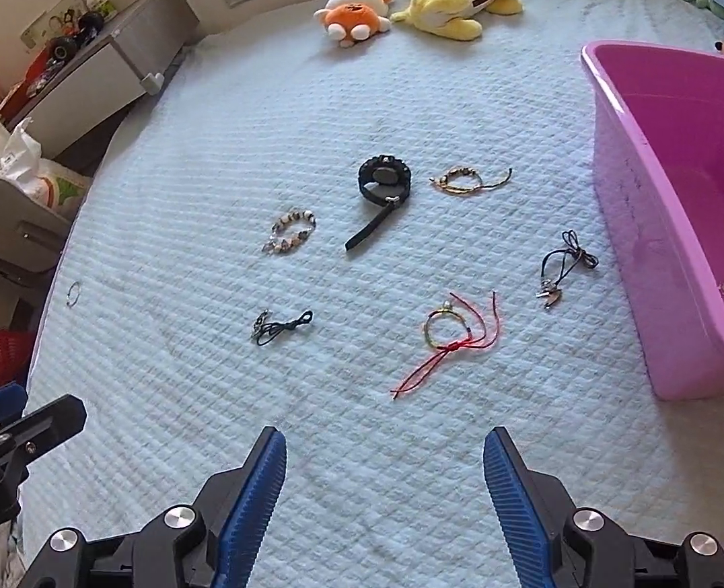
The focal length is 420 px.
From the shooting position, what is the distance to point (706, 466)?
0.872 feet

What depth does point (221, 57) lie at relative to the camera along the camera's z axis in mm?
939

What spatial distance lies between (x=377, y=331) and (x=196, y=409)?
24.3 centimetres

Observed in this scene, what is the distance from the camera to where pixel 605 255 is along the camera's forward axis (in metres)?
0.400

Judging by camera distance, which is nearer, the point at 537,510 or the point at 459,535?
the point at 537,510

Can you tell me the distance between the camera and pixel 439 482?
1.139 feet

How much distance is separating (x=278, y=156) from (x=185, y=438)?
44.0 cm

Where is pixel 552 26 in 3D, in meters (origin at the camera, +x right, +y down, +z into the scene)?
(0.360, -0.546, 0.632)

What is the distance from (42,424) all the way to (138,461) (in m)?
0.397

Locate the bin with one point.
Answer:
[652,206]

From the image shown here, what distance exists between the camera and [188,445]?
445 mm

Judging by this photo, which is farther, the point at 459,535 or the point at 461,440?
the point at 461,440

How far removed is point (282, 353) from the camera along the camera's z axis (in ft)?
1.515

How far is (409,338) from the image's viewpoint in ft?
1.385

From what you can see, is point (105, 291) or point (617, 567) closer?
point (617, 567)

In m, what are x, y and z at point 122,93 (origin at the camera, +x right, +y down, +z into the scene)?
(-0.601, -0.521, 0.825)

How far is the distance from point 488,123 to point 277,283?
365 millimetres

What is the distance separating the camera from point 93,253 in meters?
0.698
